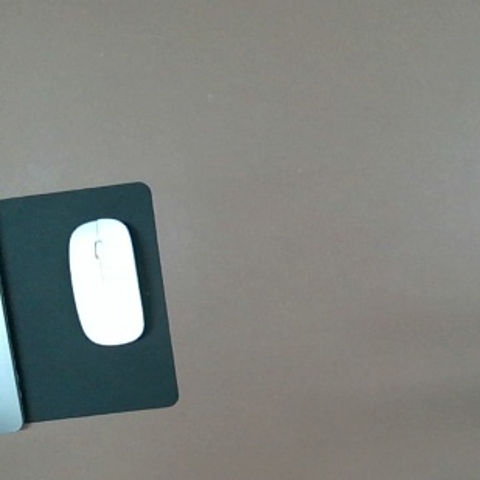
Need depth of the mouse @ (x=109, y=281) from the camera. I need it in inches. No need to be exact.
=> 21 inches.
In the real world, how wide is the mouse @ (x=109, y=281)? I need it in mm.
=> 61 millimetres.
